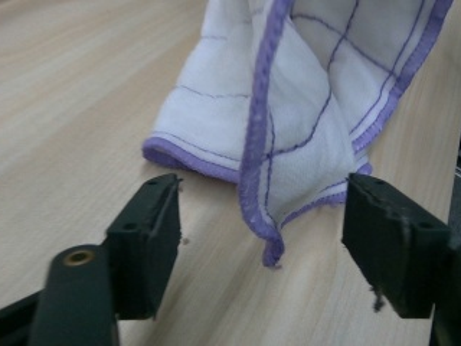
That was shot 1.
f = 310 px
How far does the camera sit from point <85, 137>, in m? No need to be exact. Somewhere near 0.15 metres.
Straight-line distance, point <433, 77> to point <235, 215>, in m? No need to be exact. Roughly 0.21 metres.
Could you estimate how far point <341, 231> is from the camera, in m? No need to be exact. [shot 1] It's 0.15 metres away.
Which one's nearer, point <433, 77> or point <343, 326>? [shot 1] Pretty sure it's point <343, 326>.
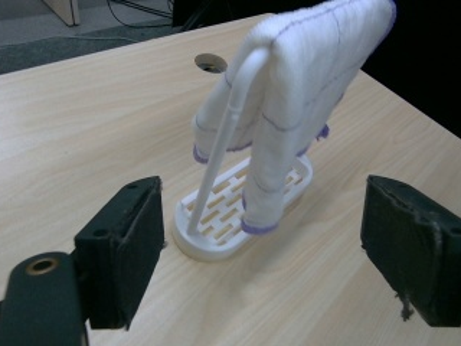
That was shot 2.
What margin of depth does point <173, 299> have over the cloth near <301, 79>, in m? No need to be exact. It's 0.10 metres farther away.
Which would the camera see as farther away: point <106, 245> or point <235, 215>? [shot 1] Point <235, 215>, I'd say.
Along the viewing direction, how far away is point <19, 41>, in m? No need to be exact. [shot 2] Somewhere near 1.30 metres.
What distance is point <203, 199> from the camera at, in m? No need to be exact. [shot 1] I'd estimate 0.14 metres.
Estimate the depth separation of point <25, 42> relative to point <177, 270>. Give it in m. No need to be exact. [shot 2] I'd say 1.04 metres.
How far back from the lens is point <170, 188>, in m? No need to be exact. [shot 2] Looks like 0.31 metres.
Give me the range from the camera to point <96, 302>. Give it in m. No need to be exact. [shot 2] Its depth is about 0.07 metres.
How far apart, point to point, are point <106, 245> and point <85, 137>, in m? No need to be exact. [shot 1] Just about 0.09 metres.
